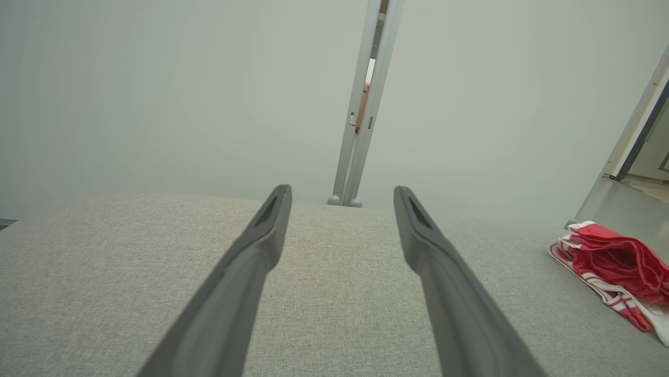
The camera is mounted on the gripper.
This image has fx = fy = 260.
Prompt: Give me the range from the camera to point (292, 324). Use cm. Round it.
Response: About 24cm.

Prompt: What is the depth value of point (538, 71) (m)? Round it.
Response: Depth: 0.74m.

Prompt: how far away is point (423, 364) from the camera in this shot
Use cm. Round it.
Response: Looks like 22cm.

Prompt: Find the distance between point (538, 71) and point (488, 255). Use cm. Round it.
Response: 66cm or so.

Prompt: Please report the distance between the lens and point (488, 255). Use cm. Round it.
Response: It's 41cm away.

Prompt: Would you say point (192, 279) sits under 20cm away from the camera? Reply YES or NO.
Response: NO

